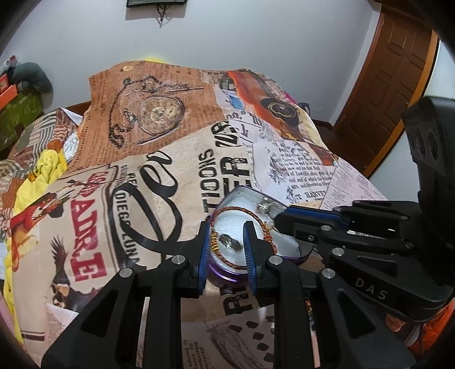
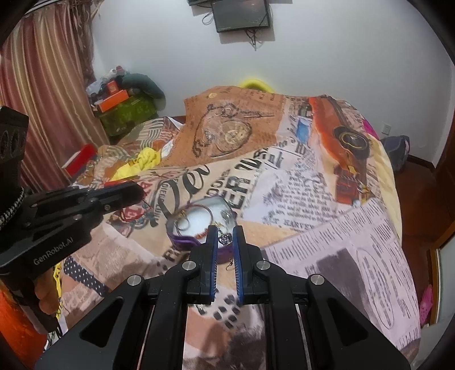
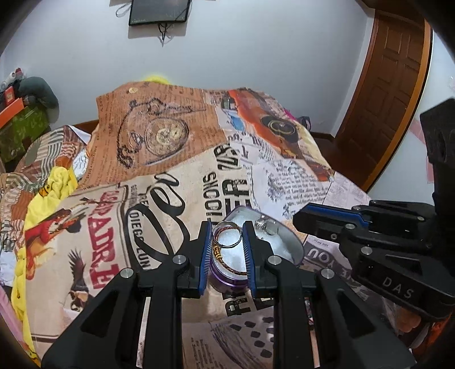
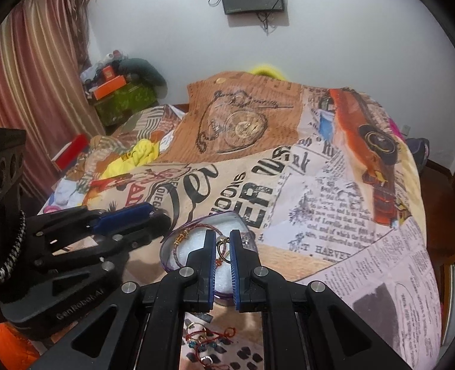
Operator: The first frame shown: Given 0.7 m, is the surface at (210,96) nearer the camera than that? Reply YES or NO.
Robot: YES
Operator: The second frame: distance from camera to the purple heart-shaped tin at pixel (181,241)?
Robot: 0.22 m
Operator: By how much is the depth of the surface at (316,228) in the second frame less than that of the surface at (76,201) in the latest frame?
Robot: 0.31 m
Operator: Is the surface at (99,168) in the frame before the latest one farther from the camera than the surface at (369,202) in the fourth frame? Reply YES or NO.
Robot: YES
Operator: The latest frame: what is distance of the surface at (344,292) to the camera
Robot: 0.14 m
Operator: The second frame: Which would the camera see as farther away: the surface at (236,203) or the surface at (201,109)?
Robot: the surface at (201,109)
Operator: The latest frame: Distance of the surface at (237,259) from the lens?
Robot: 0.09 m
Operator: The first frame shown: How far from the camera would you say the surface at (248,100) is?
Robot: 0.57 m
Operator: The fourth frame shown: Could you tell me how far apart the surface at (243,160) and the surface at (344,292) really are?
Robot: 0.26 m
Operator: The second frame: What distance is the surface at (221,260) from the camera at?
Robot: 0.21 m
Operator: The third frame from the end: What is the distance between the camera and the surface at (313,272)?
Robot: 0.18 m
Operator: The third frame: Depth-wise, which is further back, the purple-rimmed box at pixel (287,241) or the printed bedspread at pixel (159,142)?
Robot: the printed bedspread
